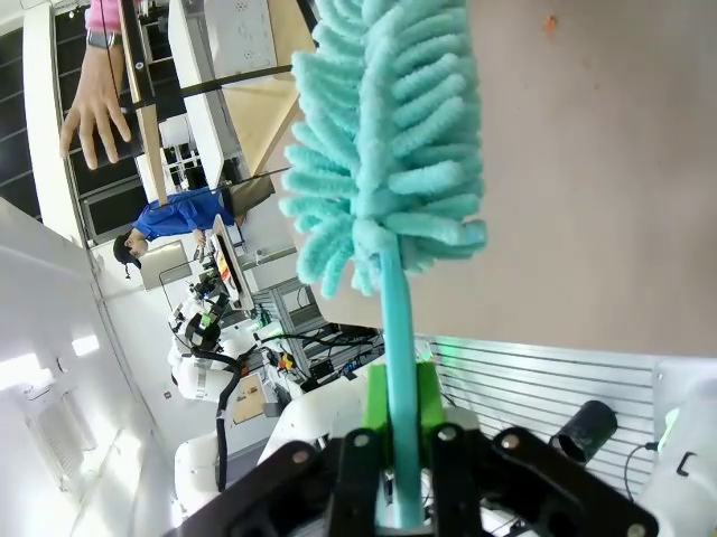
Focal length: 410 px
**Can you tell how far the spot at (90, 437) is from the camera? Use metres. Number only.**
2.95

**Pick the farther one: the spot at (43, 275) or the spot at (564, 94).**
spot at (43, 275)

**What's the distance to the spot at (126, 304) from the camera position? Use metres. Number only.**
5.14

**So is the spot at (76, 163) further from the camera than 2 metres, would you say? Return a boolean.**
True

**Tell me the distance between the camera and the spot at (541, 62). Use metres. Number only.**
0.32

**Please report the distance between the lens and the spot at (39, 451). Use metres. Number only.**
1.98

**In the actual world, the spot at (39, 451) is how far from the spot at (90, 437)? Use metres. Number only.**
1.05

